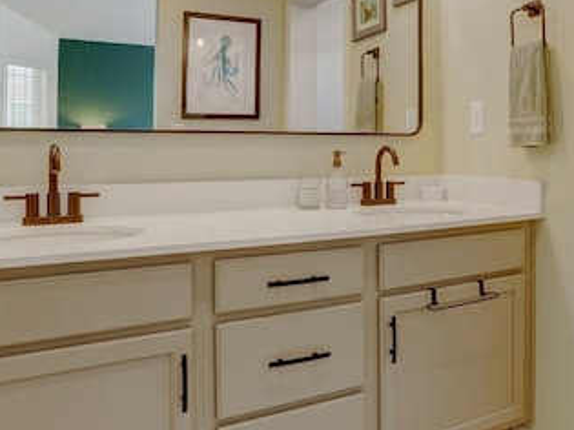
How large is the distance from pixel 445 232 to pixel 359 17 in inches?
39.4

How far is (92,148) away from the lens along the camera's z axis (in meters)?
1.89

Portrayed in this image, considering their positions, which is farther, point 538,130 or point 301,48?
point 301,48

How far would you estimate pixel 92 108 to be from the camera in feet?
6.11

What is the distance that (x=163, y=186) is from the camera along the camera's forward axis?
1.93m

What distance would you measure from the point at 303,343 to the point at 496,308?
0.71 metres

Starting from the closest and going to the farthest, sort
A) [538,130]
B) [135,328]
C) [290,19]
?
[135,328] → [538,130] → [290,19]

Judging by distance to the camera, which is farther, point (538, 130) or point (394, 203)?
point (394, 203)

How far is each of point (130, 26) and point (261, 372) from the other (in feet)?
3.86

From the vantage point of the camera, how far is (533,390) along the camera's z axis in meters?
1.93

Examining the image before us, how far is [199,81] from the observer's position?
77.4 inches

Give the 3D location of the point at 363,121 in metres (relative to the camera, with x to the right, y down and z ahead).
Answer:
(0.32, -0.39, 2.22)

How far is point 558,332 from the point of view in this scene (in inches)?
71.6

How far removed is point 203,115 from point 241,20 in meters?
0.37

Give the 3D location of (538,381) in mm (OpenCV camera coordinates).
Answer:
(898, 595, 1912)

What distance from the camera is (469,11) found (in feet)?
6.87

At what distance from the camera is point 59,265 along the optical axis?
1.33 metres

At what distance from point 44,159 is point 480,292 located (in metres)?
1.43

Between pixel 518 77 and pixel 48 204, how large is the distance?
1.56 meters

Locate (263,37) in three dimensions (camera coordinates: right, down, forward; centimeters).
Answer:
(-8, -66, 202)

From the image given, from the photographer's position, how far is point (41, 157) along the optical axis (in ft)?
6.01

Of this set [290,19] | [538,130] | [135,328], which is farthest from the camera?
[290,19]

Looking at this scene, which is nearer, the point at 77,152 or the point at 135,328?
the point at 135,328
